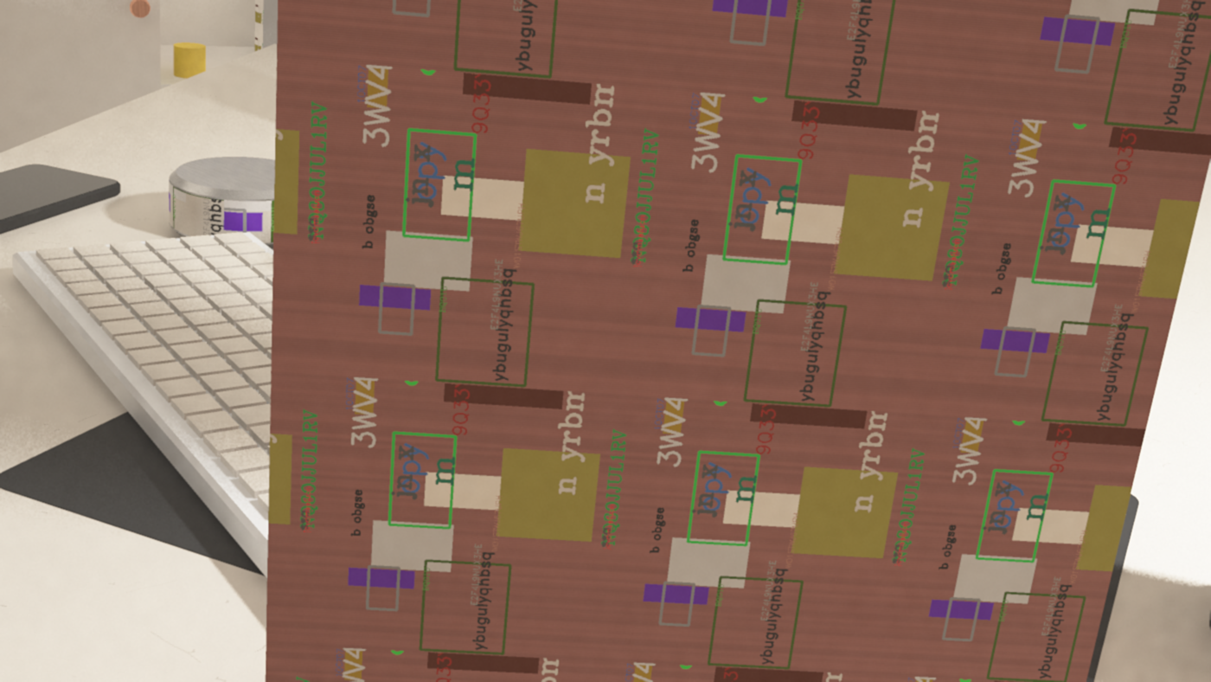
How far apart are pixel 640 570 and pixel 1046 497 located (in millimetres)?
94

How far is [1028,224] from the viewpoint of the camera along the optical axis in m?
0.322

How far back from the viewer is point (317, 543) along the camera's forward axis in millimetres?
339

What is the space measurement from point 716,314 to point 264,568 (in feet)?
0.866

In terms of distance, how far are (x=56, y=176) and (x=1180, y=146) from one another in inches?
30.82

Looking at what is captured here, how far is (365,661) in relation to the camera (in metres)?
0.351

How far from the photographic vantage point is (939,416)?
0.337 m

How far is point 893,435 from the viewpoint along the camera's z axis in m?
0.338

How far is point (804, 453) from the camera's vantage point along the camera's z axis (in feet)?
1.109

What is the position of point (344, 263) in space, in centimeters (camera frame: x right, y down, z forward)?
(-5.4, -1.6, 31.7)

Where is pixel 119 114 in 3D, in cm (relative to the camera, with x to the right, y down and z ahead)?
(-36.7, -17.1, 114.8)

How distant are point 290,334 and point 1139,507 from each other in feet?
1.495

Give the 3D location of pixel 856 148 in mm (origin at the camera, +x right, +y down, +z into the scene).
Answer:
(52, -40, 314)

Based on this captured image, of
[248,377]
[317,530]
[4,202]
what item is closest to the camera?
[317,530]

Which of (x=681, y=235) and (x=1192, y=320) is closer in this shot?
(x=681, y=235)

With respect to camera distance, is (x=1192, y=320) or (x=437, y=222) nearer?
(x=437, y=222)

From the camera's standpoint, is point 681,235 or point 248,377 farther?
point 248,377

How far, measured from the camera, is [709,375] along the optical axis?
1.083 feet

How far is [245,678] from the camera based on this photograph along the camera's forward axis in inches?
18.74

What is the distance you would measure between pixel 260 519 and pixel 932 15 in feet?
1.083

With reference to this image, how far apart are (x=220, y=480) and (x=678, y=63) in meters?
0.326

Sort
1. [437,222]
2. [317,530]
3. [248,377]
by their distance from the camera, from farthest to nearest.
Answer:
1. [248,377]
2. [317,530]
3. [437,222]

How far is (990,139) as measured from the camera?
1.033ft
